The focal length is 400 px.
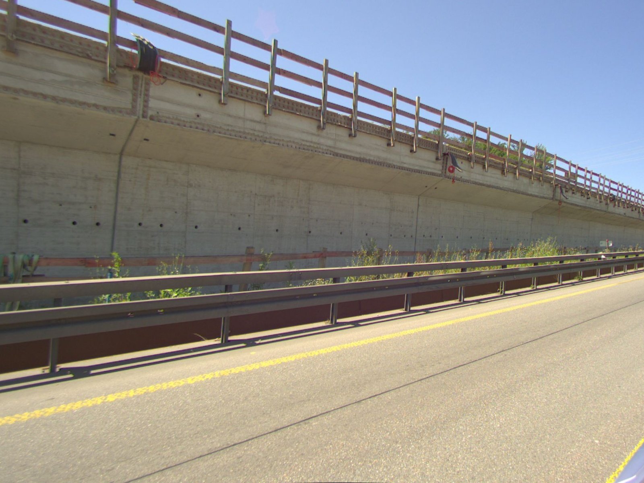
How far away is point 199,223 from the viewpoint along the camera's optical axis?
9.63 meters

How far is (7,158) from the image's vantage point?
7.42m

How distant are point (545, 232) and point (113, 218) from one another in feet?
71.5

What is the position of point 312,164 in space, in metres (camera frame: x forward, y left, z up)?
(10.87, 0.24, 2.01)

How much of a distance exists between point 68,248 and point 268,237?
14.7 ft

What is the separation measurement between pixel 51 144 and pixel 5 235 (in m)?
1.77

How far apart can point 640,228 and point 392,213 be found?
36634 mm

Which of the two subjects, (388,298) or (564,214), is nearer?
(388,298)

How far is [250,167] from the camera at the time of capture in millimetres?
10214

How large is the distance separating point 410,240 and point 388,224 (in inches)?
52.6

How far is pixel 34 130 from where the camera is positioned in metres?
7.37

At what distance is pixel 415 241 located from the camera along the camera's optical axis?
48.1ft

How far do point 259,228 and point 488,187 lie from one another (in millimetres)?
10236

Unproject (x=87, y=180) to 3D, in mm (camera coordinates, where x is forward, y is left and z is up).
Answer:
(8187, 4656, 1157)

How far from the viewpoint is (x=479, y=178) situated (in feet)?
50.4

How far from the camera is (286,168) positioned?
10.7 m

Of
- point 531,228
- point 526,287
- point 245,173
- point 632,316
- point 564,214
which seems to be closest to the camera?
point 632,316

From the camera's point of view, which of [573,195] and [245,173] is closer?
[245,173]

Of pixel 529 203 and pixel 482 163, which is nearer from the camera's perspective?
pixel 482 163

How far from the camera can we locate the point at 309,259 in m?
11.6

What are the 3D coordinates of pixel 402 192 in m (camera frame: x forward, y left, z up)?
(14.04, -2.86, 1.67)

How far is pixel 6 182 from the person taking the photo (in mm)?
7455

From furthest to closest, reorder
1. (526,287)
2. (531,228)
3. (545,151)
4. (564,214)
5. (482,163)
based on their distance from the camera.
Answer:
(564,214), (531,228), (545,151), (482,163), (526,287)
